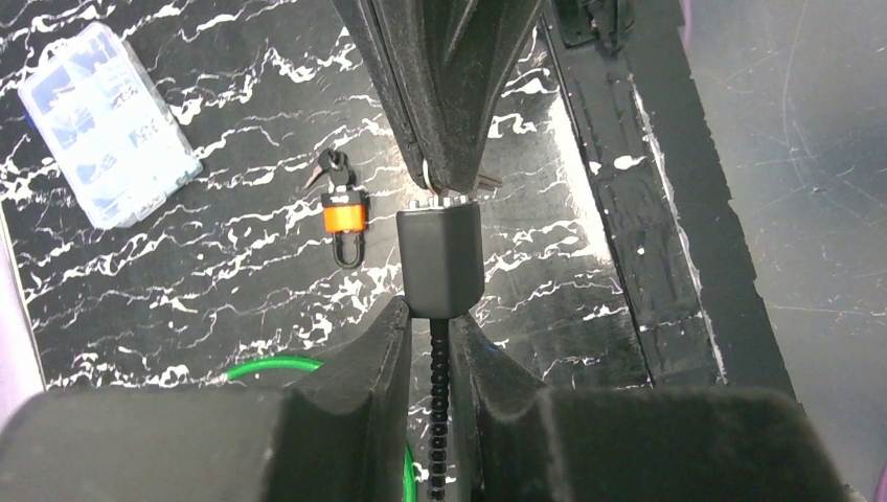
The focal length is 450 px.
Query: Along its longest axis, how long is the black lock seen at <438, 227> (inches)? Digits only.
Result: 1.3
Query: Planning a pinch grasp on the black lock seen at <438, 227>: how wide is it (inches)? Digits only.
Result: 0.9
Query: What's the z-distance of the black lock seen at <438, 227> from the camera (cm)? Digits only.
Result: 12.2
